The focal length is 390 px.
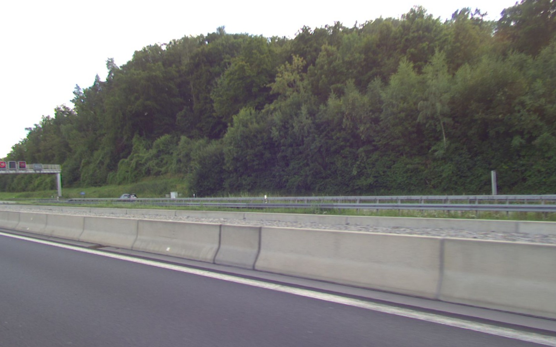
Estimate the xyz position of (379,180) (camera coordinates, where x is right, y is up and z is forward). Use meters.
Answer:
(10.67, -0.75, 41.43)

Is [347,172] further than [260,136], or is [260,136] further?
[260,136]

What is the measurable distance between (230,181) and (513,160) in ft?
112

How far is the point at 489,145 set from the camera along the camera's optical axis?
34916 millimetres

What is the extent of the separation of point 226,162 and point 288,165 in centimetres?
1039

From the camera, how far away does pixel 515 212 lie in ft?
64.7

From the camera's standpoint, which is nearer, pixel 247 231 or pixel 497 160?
pixel 247 231

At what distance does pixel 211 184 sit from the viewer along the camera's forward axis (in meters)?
59.3

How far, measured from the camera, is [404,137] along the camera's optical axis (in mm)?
39877

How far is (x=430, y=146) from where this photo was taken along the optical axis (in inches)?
1601

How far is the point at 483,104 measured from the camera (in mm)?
34968

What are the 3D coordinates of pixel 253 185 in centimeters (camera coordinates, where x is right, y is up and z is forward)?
(-342, -164, 5378)

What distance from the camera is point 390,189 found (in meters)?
41.1

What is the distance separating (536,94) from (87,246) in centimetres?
3567

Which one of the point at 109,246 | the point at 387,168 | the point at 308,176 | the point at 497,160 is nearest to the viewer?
the point at 109,246

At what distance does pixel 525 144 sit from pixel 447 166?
6341 millimetres

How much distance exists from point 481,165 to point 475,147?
197cm

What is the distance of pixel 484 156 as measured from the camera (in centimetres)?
3589

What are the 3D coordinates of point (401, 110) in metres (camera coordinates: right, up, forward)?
(12.26, 6.05, 39.51)

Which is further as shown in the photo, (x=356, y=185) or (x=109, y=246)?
(x=356, y=185)

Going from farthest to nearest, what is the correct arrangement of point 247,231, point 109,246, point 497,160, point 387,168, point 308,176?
point 308,176, point 387,168, point 497,160, point 109,246, point 247,231

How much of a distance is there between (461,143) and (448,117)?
2712 millimetres

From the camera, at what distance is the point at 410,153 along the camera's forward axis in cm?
4031
